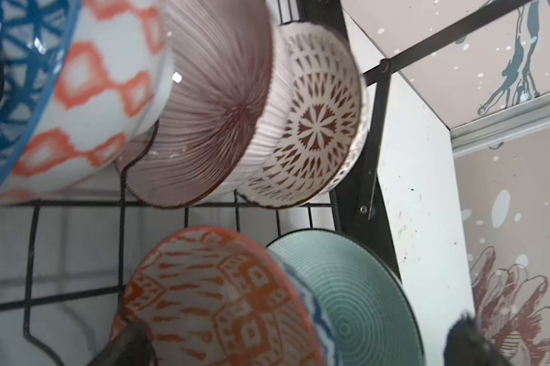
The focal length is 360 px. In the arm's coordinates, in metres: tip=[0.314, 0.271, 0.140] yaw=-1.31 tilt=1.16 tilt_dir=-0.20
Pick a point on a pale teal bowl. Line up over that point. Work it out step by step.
Pale teal bowl: at (372, 328)
Where the gripper would land: (101, 342)
Offset right in the image: about 0.098 m
Offset up in the image: about 0.005 m
Image right, in the arm's axes = (cos(yaw), sin(yaw)) = (cos(-1.31), sin(-1.31)) = (0.258, -0.966)
Image up, in the arm's axes = (-sin(yaw), cos(yaw)) = (0.966, 0.258)
Move = offset right * image right + offset up * image up = 0.098 * (0.258, -0.966) + 0.005 * (0.966, 0.258) = (0.030, -0.093) m
Target = tip + move = (0.314, 0.271) + (0.030, -0.093) = (0.344, 0.178) m
Length of the move = sqrt(0.030^2 + (-0.093)^2) = 0.098 m
Lined up before moving (within 0.02 m)? 0.098 >= 0.02, so no
